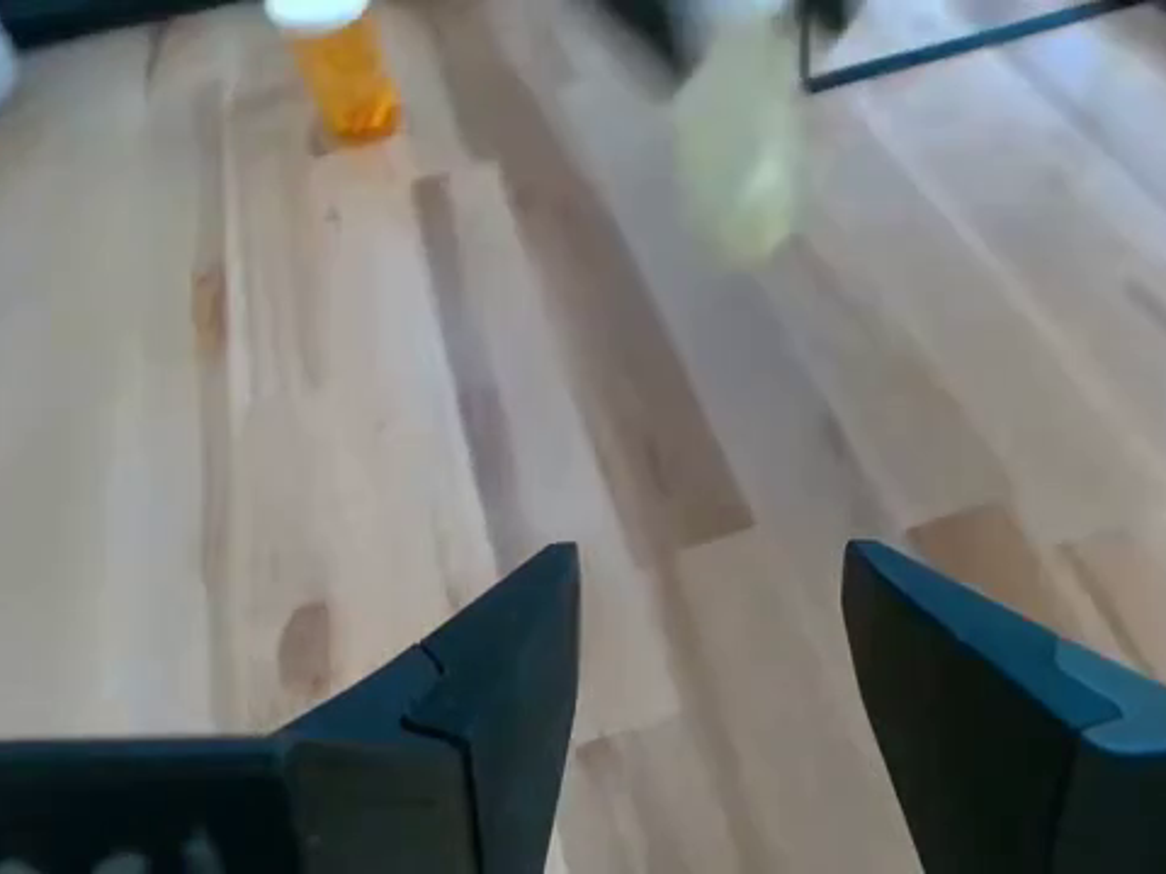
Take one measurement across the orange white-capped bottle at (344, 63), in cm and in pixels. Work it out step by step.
Physical size: about 3.8 cm
Edge pixels: (304, 76), (380, 52)
Size in the image = sqrt((380 - 304)^2 + (76 - 52)^2) = 80 px
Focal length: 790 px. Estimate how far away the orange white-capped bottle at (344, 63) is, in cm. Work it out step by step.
Depth = focal length * physical size / size in the image = 790 * 3.8 / 80 = 37.5 cm
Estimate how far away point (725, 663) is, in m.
0.24
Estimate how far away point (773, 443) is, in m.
0.28
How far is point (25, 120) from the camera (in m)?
0.43
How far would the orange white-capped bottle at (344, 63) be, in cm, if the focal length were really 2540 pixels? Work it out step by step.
Depth = focal length * physical size / size in the image = 2540 * 3.8 / 80 = 120.7 cm
